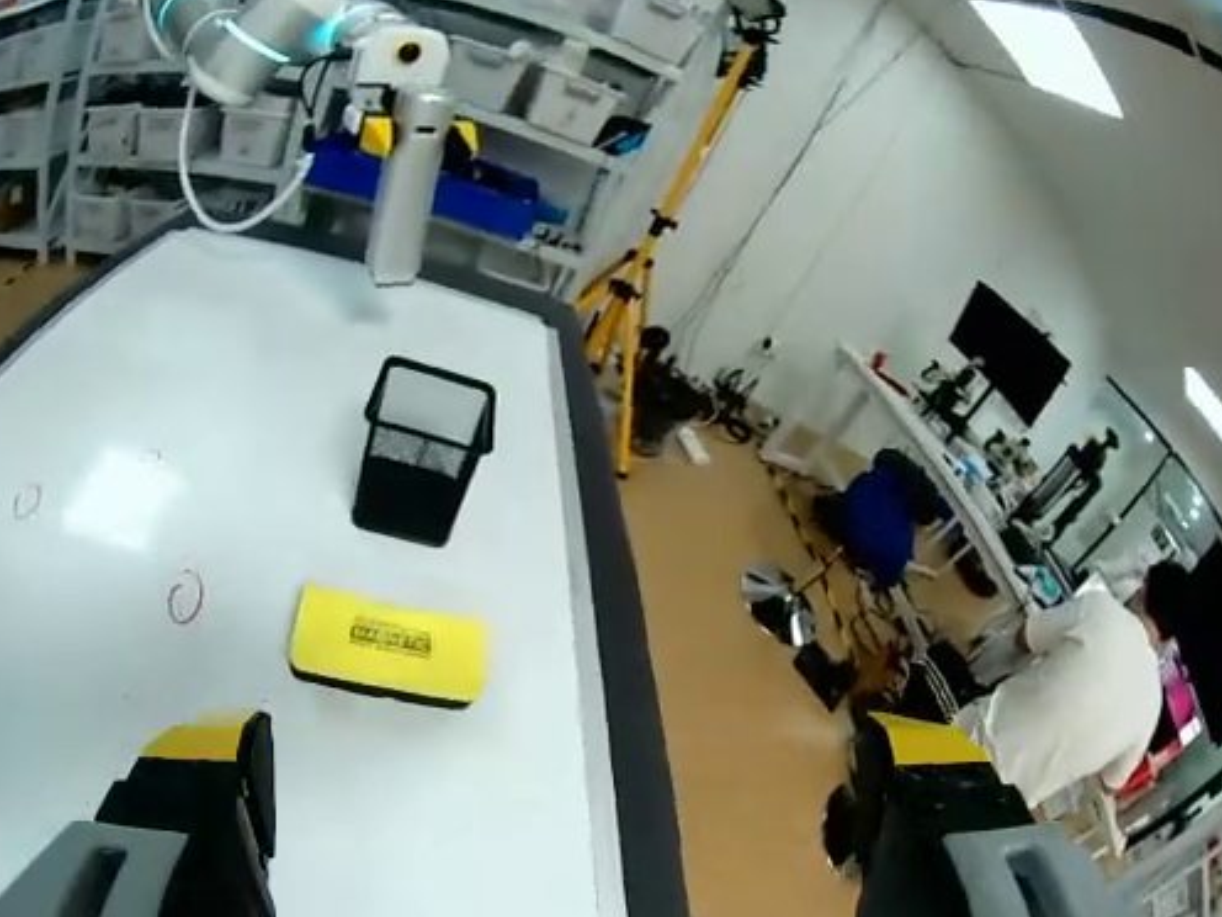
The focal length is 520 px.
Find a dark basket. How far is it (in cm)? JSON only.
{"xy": [429, 412], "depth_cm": 35.0}
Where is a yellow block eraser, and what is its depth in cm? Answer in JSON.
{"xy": [358, 644], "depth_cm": 25.8}
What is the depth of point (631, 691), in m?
0.345
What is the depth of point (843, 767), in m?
1.353
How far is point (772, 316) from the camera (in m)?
2.625
